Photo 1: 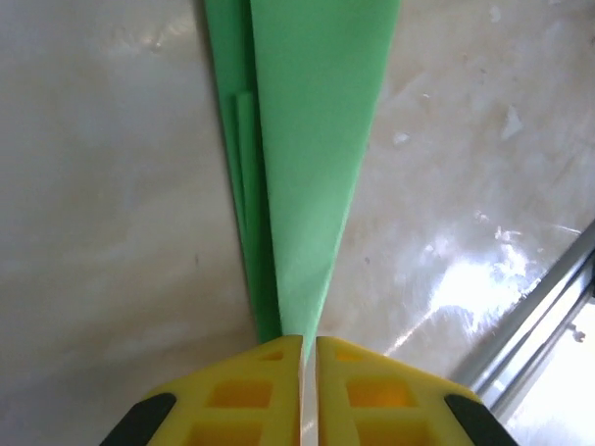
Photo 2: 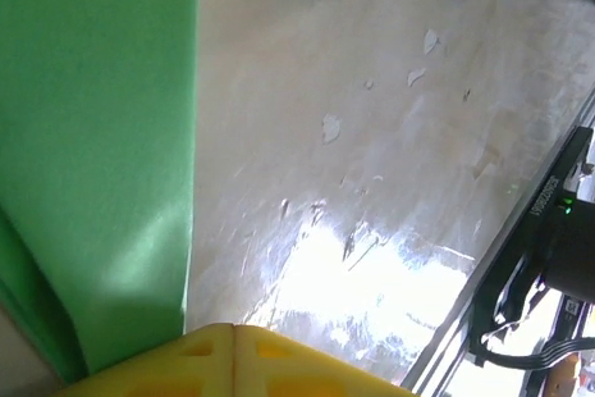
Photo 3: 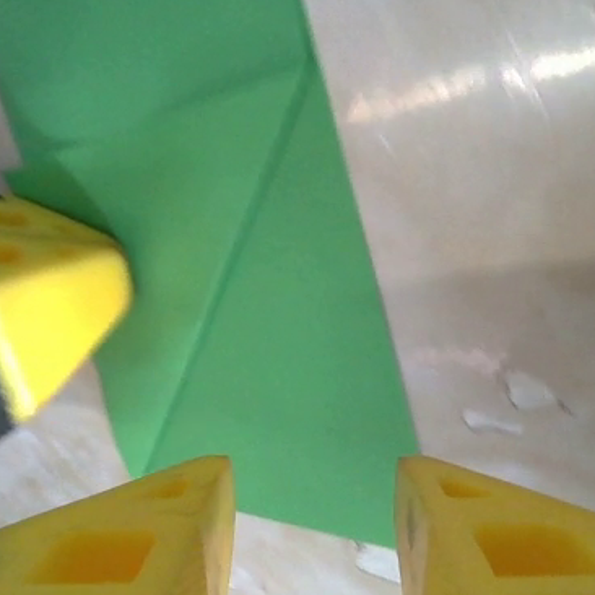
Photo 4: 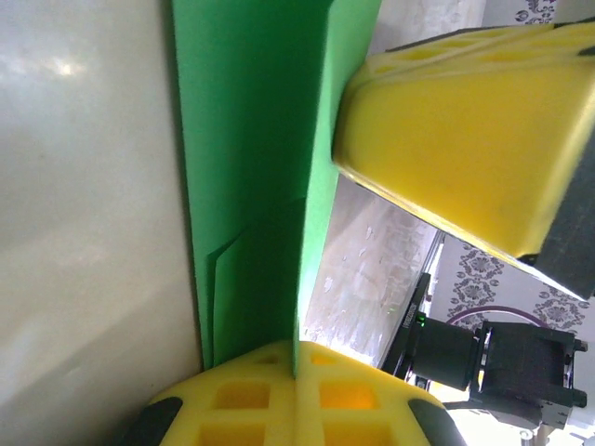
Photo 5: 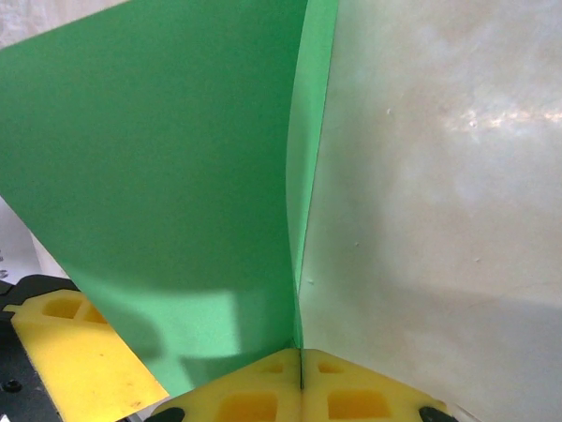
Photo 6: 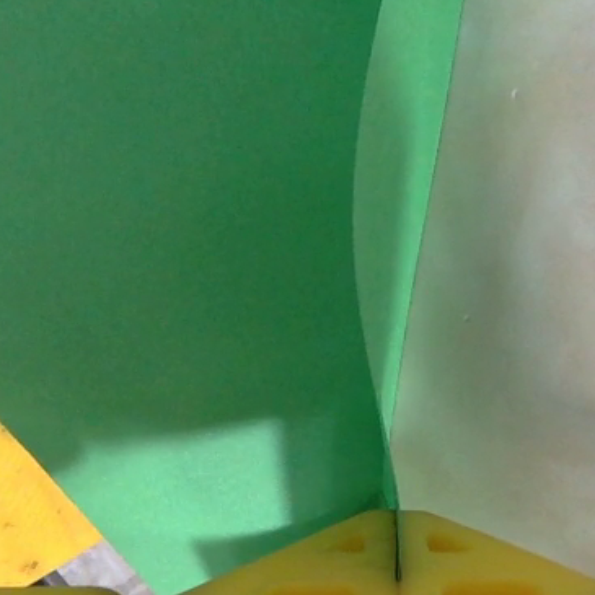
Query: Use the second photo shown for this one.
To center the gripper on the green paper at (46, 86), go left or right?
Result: left
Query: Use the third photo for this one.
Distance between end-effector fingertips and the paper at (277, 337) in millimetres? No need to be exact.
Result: 43 mm
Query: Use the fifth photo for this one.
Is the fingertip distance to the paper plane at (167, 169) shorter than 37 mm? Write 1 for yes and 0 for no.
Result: 0
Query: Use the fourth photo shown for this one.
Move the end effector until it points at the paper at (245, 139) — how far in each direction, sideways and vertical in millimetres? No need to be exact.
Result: left: 8 mm; up: 58 mm
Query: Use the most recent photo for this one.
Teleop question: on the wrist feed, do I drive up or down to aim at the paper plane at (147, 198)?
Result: up
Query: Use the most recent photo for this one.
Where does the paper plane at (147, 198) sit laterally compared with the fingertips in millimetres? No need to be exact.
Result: left: 33 mm
